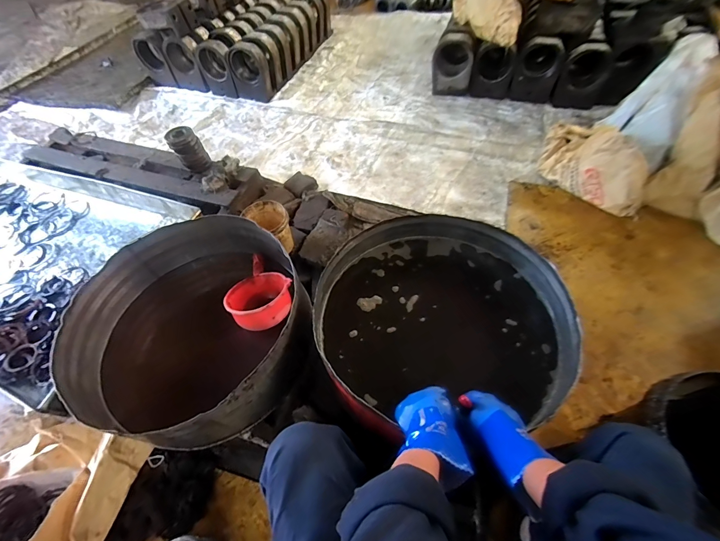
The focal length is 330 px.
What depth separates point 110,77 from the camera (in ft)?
6.945

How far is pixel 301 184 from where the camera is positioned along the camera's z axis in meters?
1.432

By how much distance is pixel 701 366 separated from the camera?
3.088ft

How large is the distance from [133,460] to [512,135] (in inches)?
75.37

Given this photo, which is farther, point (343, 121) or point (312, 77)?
point (312, 77)

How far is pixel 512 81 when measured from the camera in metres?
1.816

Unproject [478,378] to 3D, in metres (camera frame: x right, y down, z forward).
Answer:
(0.260, 0.237, 0.730)

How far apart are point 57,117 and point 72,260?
4.167 ft

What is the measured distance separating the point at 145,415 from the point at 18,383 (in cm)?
34.0

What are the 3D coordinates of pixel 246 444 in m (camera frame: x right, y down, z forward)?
(-0.318, 0.488, 0.934)

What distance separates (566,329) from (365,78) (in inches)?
78.49

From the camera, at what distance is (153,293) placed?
3.467 feet

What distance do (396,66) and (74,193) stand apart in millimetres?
1967

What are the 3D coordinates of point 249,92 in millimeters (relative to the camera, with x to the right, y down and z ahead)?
(-642, -1035, 1934)

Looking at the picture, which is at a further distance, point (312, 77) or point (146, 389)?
point (312, 77)

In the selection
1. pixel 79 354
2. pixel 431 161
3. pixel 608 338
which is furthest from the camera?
pixel 431 161

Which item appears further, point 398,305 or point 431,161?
point 431,161

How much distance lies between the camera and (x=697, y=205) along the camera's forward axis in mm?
1182

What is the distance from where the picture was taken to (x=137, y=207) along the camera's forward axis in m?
1.276

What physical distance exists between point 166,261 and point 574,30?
2.212 m

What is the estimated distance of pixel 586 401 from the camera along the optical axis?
918 mm

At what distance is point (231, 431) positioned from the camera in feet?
2.506

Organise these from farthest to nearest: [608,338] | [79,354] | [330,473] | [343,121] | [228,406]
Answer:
[343,121]
[608,338]
[79,354]
[228,406]
[330,473]
